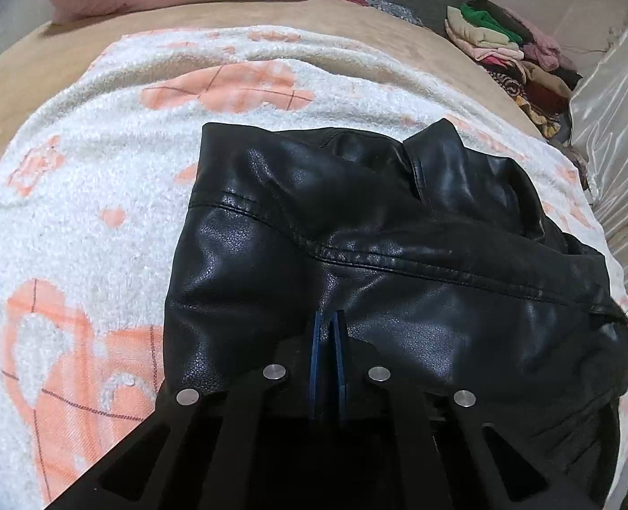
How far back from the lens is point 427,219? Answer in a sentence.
The picture puts point 427,219 at a depth of 14.2 cm.
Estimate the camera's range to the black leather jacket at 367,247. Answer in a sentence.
The picture puts the black leather jacket at 367,247 at a depth of 12.9 cm.
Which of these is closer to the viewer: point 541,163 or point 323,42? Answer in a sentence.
Out of point 541,163 and point 323,42, closest to the camera is point 323,42.
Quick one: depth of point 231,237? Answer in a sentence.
In camera coordinates, point 231,237 has a depth of 10.9 cm.
